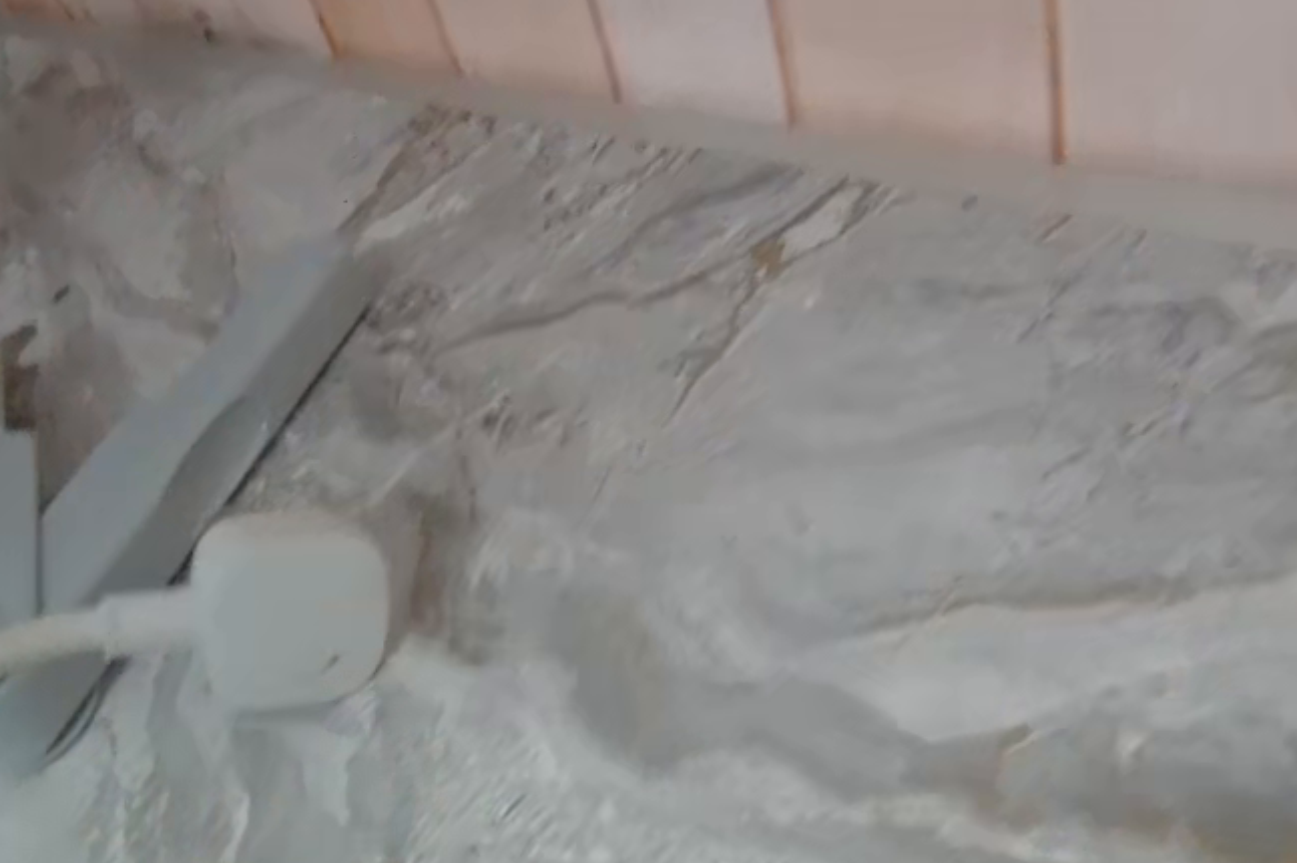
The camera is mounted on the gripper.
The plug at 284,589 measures 38 mm across.
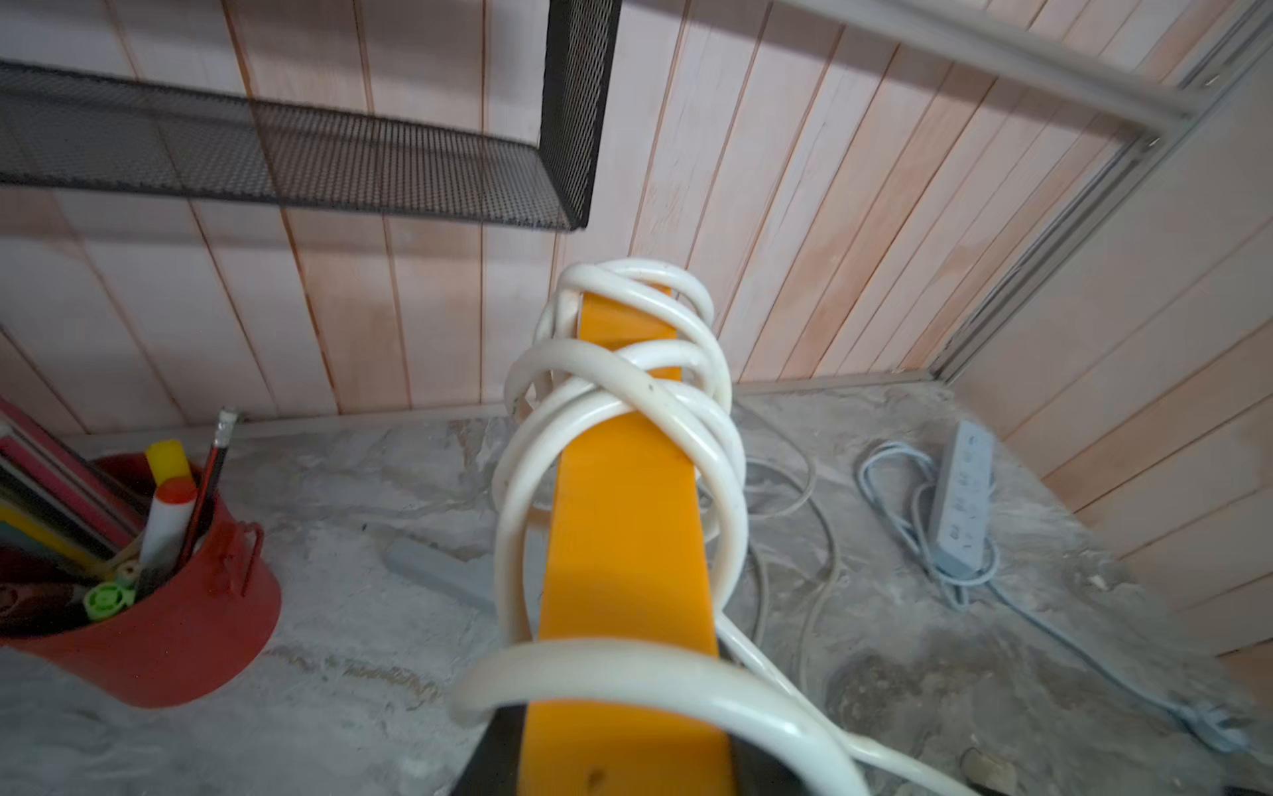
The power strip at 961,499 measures 63 mm across.
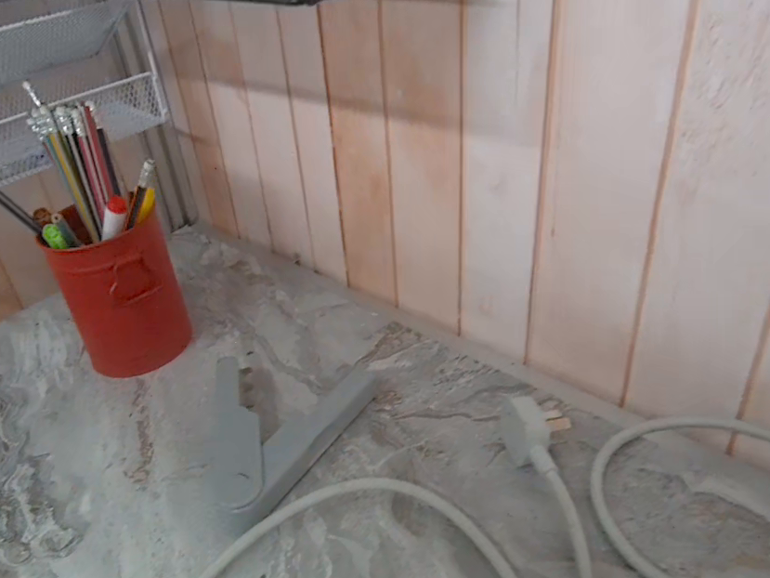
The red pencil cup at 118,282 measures 85 mm across.
